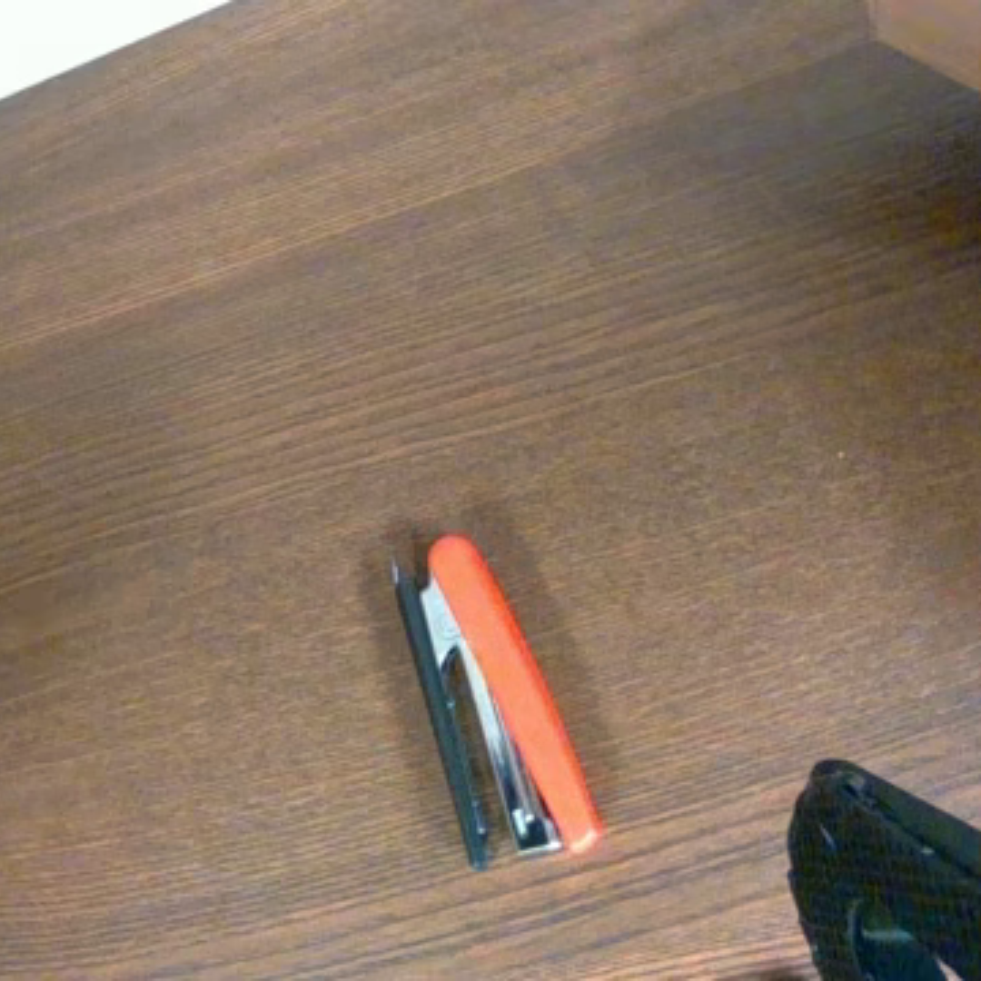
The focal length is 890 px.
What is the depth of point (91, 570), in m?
0.349
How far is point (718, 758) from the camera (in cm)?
27.2
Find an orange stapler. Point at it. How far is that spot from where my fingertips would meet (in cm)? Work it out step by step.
Where the fingertips would meet: pixel (360, 807), depth ≈ 9.5 cm
Orange stapler: pixel (461, 628), depth ≈ 28.0 cm
Forward = object depth - fingertip depth = 28.0 - 9.5 = 18.5 cm
Right of the fingertips ≈ 3.0 cm
Down from the fingertips ≈ 0.9 cm
Total distance = sqrt(forward^2 + right^2 + down^2) = sqrt(18.5^2 + 3.0^2 + 0.9^2) = 18.8 cm
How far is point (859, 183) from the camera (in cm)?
31.2
